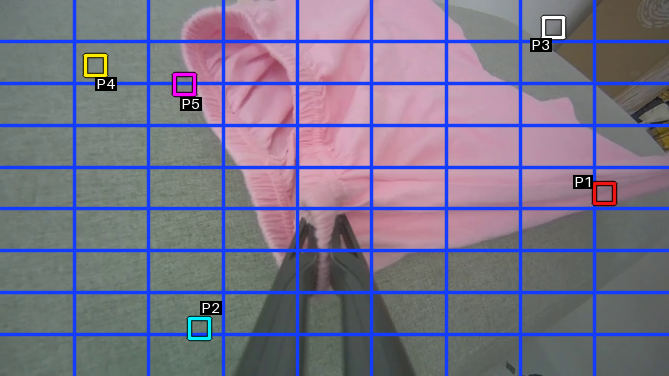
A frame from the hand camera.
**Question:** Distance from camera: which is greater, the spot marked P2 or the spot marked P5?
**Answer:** spot marked P5

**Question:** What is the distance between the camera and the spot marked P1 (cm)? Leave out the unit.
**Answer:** 17

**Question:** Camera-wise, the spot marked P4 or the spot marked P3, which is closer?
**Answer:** spot marked P4

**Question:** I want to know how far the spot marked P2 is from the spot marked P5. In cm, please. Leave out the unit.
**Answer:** 14

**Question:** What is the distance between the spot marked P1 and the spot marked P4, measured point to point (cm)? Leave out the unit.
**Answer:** 34

